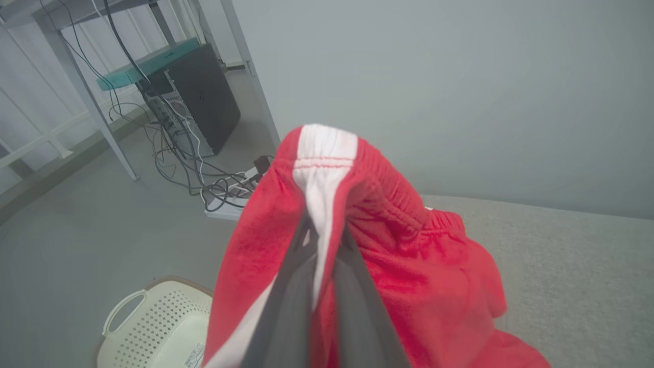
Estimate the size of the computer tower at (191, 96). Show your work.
True size ≈ 45.1 cm
Edges: (172, 62), (220, 149)
Apparent size = √((220 − 172)² + (149 − 62)²) = 99 px
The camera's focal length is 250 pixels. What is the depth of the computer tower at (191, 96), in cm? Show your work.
Depth = focal length × true size ÷ apparent size = 250 × 45.1 ÷ 99 = 113.9 cm
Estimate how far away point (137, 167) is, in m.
1.374
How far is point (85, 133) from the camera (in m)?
1.605
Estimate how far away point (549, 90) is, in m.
0.398
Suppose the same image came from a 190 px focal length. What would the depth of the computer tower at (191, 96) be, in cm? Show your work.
Depth = focal length × true size ÷ apparent size = 190 × 45.1 ÷ 99 = 86.6 cm
